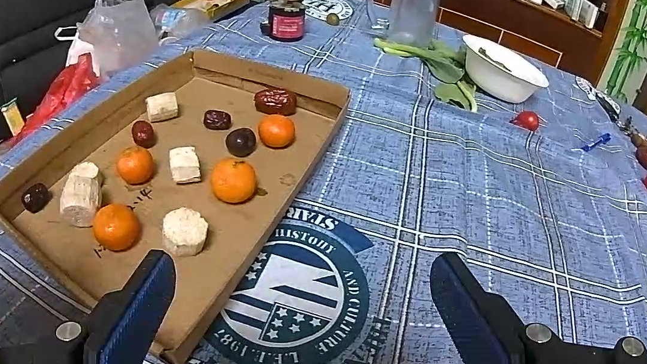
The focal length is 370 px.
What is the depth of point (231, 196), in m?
0.276
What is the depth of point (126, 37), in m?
0.769
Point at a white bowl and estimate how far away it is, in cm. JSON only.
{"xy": [512, 89], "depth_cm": 45.9}
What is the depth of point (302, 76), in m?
0.392
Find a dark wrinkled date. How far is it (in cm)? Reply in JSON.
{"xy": [271, 100], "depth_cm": 38.2}
